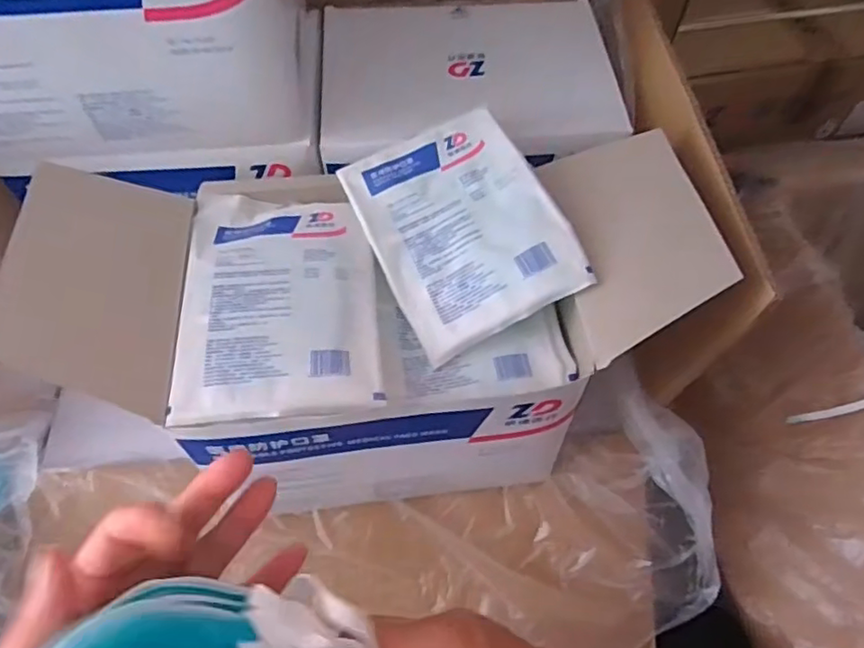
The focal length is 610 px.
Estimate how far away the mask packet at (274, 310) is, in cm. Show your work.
Edges: (238, 195), (238, 420)
True size: about 15.2 cm
Apparent size = 420 - 195 = 225 px
Distance = focal length * true size / apparent size = 610 * 15.2 / 225 = 41.2 cm
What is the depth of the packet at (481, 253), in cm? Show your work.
Edges: (416, 136), (516, 323)
True size: about 15.3 cm
Apparent size = sqrt((516 - 416)^2 + (323 - 136)^2) = 212 px
Distance = focal length * true size / apparent size = 610 * 15.3 / 212 = 44.0 cm
